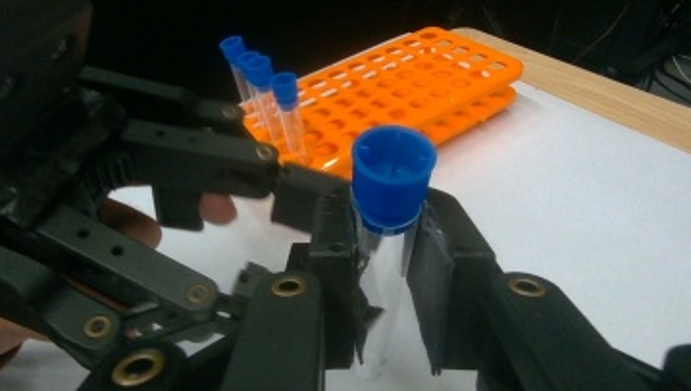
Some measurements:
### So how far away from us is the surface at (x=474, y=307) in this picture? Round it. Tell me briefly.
Estimated at 8 centimeters.

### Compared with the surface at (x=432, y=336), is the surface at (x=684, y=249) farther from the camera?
Yep

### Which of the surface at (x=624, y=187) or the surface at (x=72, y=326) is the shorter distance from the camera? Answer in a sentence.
The surface at (x=72, y=326) is the nearer one.

